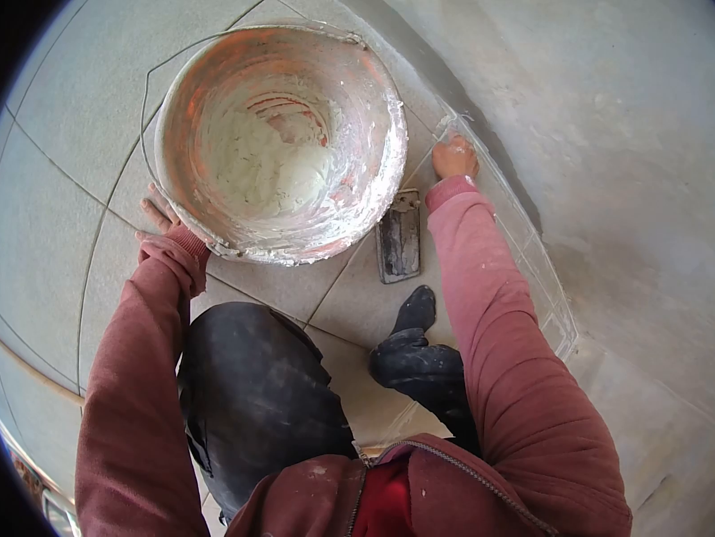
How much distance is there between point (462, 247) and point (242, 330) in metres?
0.27

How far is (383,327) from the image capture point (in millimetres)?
541

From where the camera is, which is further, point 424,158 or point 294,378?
point 424,158

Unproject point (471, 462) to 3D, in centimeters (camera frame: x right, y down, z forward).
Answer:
(6.6, 11.8, 12.5)

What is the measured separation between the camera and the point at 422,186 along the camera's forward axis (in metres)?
0.46

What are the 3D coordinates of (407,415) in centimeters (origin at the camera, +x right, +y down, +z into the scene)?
(13.5, 41.8, 69.6)

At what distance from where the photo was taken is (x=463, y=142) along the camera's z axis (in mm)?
381

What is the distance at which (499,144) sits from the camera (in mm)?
424

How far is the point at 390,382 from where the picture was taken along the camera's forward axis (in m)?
0.47

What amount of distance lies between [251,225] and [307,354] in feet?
0.51

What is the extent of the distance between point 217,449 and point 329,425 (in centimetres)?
13.1

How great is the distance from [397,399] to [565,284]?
2.284ft

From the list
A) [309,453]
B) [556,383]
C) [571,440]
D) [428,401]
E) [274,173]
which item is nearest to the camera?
[571,440]

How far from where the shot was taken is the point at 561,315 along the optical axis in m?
0.90

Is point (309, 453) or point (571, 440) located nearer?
point (571, 440)

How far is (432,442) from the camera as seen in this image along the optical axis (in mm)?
160

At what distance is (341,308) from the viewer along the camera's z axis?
0.49 meters

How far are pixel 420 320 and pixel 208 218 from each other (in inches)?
16.49

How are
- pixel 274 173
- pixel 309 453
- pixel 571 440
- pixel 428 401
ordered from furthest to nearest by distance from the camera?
pixel 428 401
pixel 274 173
pixel 309 453
pixel 571 440

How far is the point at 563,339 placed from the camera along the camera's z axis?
40.39 inches

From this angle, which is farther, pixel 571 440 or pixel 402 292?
pixel 402 292

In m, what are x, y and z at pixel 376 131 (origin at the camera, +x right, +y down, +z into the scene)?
(0.017, -0.150, 0.276)

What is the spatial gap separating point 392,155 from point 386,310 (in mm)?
332
